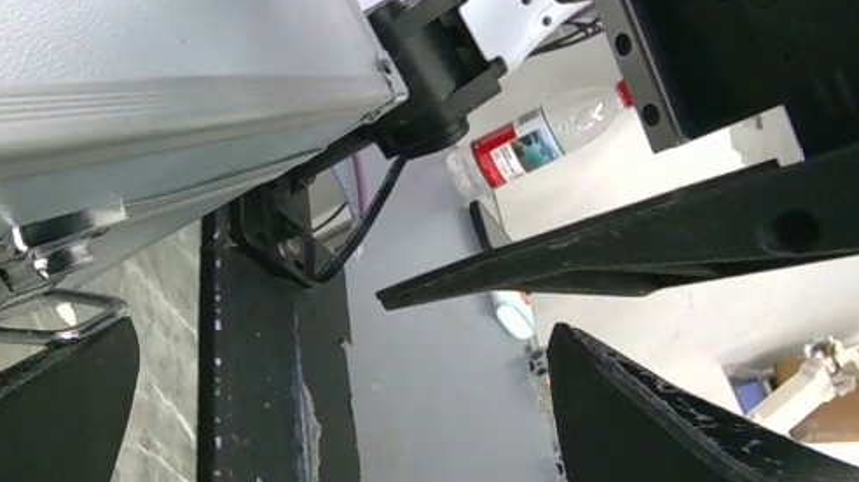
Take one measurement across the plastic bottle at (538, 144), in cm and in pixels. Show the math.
Real span ≈ 6.3 cm
Endpoints: (523, 113), (548, 163)
Span in the image = √((548 − 523)² + (163 − 113)²) = 56 px
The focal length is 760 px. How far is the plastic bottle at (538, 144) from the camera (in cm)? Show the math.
Depth = focal length × real span / span in the image = 760 × 6.3 / 56 = 85.5 cm
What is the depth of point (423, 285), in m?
0.159
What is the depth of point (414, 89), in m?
0.416
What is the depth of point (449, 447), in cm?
55.2
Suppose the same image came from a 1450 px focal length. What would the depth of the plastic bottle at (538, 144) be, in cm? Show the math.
Depth = focal length × real span / span in the image = 1450 × 6.3 / 56 = 163.1 cm
